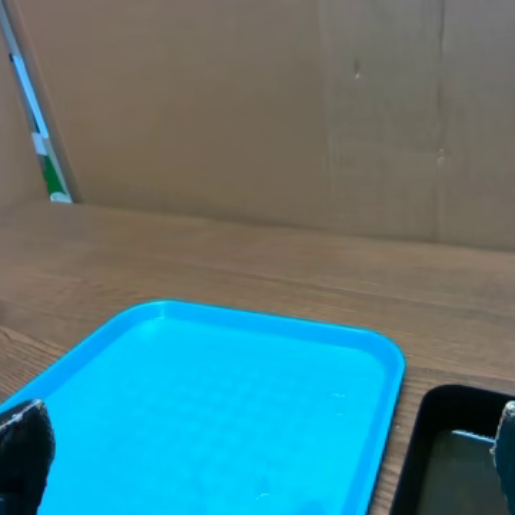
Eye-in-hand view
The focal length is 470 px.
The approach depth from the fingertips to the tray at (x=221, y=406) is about 0.215 m.
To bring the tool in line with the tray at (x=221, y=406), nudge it left.
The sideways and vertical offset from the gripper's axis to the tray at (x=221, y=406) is 0.042 m left and 0.192 m down.
